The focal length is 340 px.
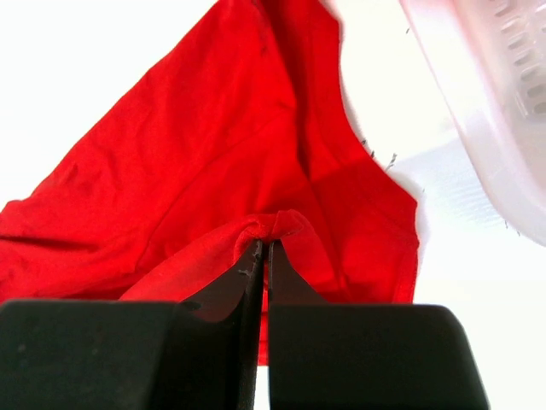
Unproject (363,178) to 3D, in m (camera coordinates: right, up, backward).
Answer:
(0.054, 0.016, -0.222)

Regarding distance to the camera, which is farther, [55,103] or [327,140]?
[55,103]

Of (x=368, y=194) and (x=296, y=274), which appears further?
(x=368, y=194)

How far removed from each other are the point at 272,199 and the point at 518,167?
162 millimetres

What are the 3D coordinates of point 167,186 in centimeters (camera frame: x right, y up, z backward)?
(-9.4, 1.3, -27.9)

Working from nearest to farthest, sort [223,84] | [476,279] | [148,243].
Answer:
[476,279] < [223,84] < [148,243]

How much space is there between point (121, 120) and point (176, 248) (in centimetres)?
11.9

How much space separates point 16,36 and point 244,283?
37.3 centimetres

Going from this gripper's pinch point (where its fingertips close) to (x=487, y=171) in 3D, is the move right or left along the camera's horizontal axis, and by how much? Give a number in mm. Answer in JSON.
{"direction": "right", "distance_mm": 72}

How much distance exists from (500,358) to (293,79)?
0.747 ft

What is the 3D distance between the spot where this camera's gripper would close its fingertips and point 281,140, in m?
0.104

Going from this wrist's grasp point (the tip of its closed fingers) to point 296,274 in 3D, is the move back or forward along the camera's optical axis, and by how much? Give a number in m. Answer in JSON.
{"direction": "back", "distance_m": 0.047}

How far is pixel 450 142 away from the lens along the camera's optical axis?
20.3cm

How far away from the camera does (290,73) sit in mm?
225

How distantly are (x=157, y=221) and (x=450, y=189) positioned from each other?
0.748ft

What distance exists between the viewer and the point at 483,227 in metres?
0.205

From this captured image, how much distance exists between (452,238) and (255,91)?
0.539 ft

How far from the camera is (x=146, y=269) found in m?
0.297

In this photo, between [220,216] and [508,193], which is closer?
[508,193]

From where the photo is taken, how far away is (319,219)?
9.27 inches

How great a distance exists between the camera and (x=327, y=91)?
0.220 metres

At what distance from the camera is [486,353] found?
0.217 m

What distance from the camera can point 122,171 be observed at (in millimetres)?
296

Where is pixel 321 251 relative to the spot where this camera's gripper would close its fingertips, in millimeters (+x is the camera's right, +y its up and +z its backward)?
(34, -15, -82)

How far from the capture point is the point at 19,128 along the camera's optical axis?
336mm

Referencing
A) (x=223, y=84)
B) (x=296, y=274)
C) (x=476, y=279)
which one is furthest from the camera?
(x=223, y=84)

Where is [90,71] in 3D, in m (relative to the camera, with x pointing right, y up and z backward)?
(-0.167, 0.115, -0.291)
